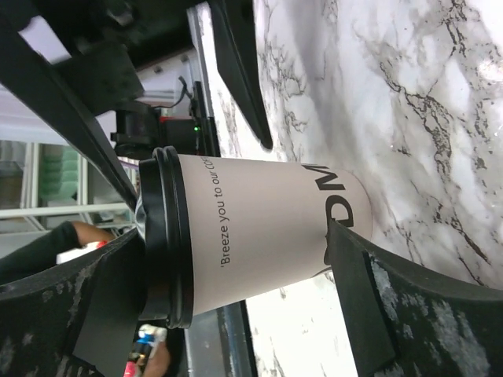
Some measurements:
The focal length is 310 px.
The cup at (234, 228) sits 1.9 centimeters from the gripper's fingertips.
